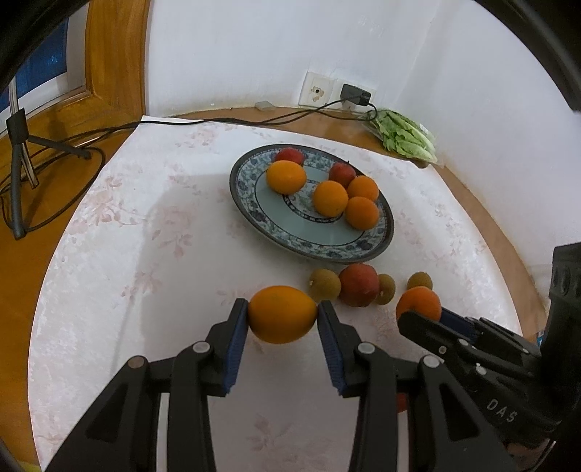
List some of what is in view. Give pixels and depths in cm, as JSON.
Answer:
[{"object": "table", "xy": [145, 254], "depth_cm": 15.0}]

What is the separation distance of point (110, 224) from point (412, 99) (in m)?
0.838

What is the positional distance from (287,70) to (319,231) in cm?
38.7

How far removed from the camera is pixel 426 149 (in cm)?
40.9

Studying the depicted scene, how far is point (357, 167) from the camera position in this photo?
31.1 centimetres

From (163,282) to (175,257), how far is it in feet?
0.073

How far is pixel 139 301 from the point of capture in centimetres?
12.9

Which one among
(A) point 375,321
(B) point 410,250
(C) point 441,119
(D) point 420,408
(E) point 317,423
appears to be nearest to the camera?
(D) point 420,408

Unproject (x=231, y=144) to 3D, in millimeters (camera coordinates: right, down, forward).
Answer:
(-67, -140, 273)

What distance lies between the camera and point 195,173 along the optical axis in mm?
218

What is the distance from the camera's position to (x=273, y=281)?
16.4 cm

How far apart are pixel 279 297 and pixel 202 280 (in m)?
0.071

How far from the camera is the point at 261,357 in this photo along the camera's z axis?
129 millimetres

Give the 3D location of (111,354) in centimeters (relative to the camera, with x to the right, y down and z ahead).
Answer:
(-11.0, 6.9, 10.1)

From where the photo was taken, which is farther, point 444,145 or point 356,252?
point 444,145

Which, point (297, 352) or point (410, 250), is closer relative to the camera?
point (297, 352)

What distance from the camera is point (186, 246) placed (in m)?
0.164

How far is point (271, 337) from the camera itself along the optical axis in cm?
10.6
